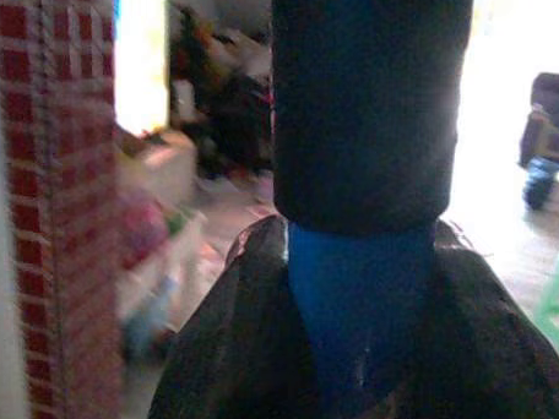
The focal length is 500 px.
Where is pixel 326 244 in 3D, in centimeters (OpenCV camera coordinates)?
(0.6, 0.4, 6.3)

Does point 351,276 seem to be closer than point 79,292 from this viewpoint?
Yes

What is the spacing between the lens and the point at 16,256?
684 millimetres

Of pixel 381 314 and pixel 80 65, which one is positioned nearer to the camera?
pixel 381 314

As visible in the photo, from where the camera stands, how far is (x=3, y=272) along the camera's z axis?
2.319ft

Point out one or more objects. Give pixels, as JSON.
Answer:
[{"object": "black grip", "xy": [362, 65]}]

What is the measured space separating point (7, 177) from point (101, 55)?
20.2cm

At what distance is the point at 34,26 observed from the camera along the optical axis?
0.550m

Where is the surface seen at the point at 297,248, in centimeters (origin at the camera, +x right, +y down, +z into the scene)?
(0.2, 0.5, 6.7)

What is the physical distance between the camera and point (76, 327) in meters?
0.758

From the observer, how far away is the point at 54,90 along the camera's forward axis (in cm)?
60.1

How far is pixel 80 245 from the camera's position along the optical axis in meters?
0.729

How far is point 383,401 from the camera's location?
0.074m

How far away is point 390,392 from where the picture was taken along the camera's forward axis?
0.074 m

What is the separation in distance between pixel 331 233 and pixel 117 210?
0.808m

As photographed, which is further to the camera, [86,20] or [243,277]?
[86,20]

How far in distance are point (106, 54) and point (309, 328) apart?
71.7cm

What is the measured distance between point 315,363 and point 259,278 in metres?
0.014
